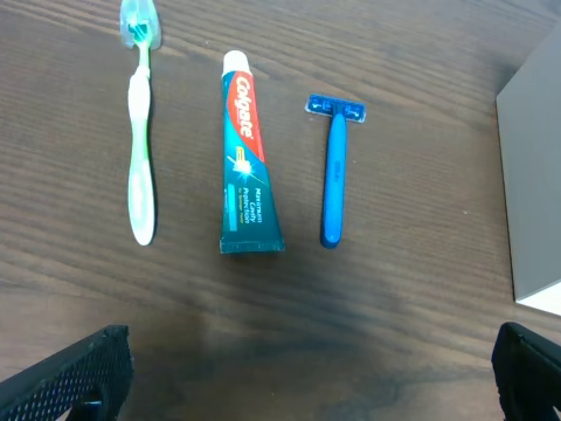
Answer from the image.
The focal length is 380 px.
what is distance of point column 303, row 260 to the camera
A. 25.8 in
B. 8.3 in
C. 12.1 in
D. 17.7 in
B
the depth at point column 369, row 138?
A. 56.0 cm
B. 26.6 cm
B
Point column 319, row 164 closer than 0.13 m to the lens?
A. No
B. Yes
A
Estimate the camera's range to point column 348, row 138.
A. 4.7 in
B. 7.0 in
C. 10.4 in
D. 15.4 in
C
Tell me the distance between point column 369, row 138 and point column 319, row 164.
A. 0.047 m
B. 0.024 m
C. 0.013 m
A
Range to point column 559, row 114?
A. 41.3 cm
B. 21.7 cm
B
